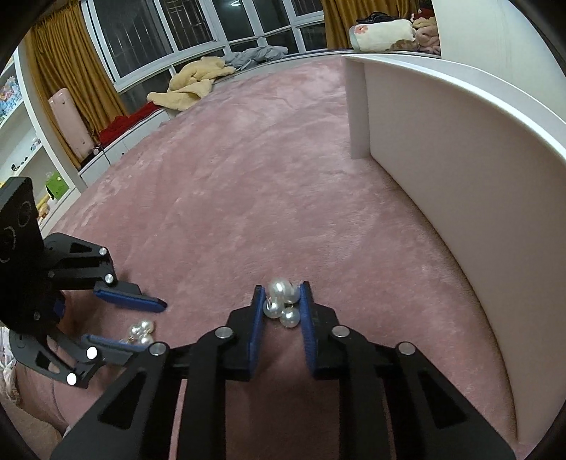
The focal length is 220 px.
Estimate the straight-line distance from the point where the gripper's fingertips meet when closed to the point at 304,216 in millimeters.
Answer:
56

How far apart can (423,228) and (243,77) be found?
6.111ft

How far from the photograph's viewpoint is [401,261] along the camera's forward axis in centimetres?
11.7

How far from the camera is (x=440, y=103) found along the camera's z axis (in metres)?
0.066

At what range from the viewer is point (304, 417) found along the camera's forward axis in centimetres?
7.7

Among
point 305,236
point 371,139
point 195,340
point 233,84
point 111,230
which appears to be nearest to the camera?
point 195,340

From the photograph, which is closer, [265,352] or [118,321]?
[265,352]

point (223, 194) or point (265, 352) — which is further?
point (223, 194)

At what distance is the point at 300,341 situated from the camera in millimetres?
103

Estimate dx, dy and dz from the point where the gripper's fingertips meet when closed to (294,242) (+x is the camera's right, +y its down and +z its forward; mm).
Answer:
(6, -32, 9)

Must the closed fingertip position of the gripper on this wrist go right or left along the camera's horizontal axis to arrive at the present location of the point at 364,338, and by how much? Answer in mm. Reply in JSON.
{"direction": "right", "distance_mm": 30}

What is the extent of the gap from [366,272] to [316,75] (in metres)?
0.419

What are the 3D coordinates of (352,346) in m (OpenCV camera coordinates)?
(0.025, 0.040, 0.067)

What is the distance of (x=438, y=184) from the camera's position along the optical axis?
100mm

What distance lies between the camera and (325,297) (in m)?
0.113

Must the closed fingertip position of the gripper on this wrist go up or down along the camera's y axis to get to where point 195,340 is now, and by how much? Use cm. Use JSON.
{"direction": "down", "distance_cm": 2.5}

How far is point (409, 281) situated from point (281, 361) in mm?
83

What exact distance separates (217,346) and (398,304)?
92 mm

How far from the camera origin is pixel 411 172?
0.417 ft

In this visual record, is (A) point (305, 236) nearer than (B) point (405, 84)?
No

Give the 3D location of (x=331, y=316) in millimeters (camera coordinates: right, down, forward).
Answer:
(21, 36, 90)

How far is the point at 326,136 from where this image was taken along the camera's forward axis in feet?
0.669

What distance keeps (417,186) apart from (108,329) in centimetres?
26.5

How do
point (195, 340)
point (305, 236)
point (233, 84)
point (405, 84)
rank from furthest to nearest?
point (233, 84) → point (305, 236) → point (195, 340) → point (405, 84)

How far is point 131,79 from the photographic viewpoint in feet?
3.750

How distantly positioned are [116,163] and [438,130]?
0.938 metres

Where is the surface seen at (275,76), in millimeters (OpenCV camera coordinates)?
(-16, -322, 355)
